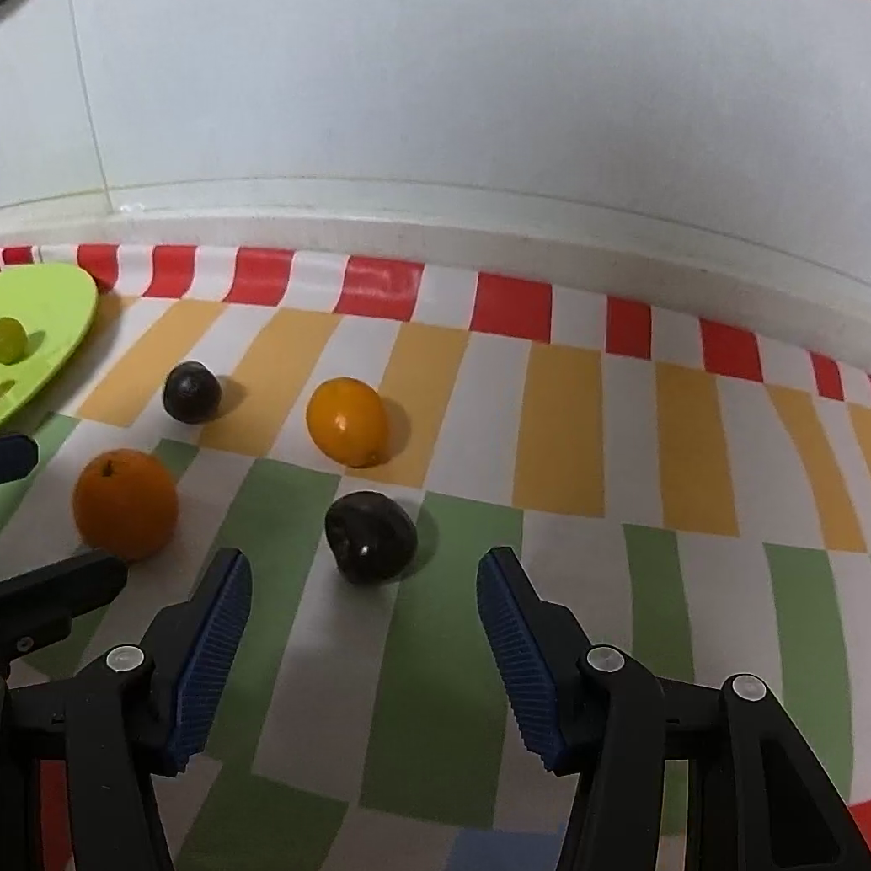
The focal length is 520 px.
### After a vertical flip (top swapped with bottom), which half of the image would the part of the green plate located at column 54, row 296 be in, right or left?
Left.

### To centre the green plate located at column 54, row 296 by extending the frame, which side should I extend, right or left?
Left.

